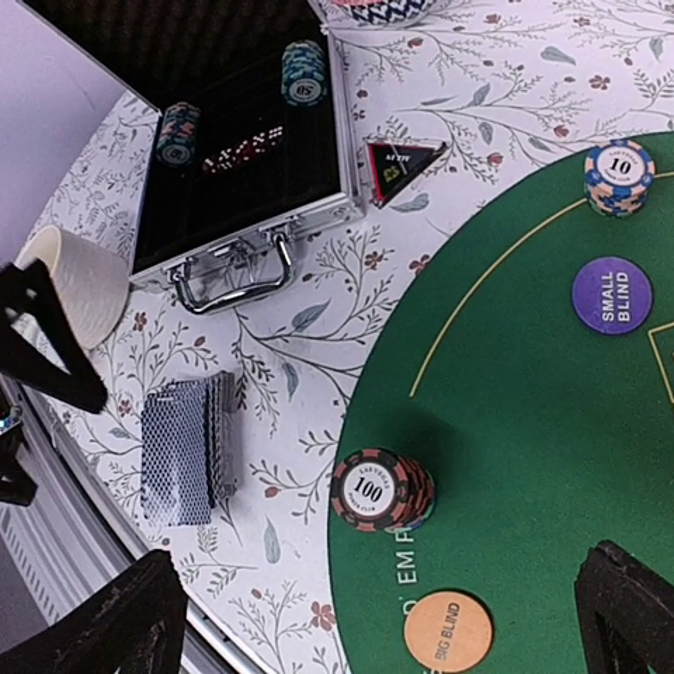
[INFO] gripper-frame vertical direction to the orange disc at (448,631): down
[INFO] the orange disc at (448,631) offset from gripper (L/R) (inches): 1.5 to the right
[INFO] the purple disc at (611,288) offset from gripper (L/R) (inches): 5.3 to the right
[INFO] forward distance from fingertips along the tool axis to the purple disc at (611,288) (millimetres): 173
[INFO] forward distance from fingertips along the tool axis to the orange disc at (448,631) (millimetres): 70
